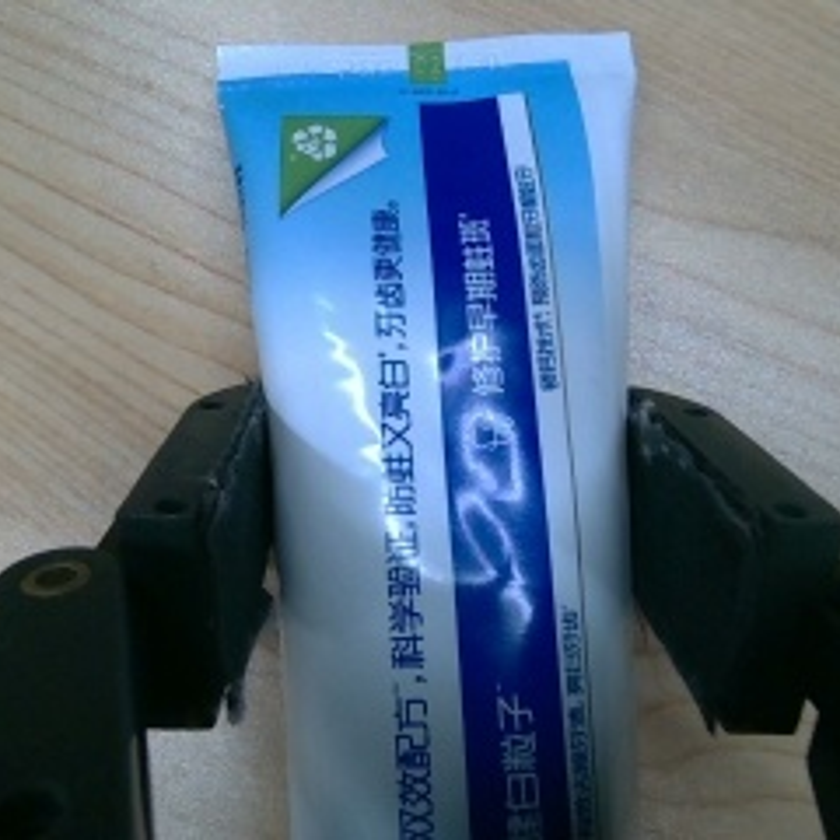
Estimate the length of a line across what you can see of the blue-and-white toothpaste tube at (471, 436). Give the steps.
Physical size ≈ 3.8 cm
Edges: (272, 439), (622, 435)
Size in pixels = √((622 − 272)² + (439 − 435)²) = 350 px
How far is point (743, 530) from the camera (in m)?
0.067
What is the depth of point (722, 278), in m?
0.111
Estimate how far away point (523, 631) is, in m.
0.082
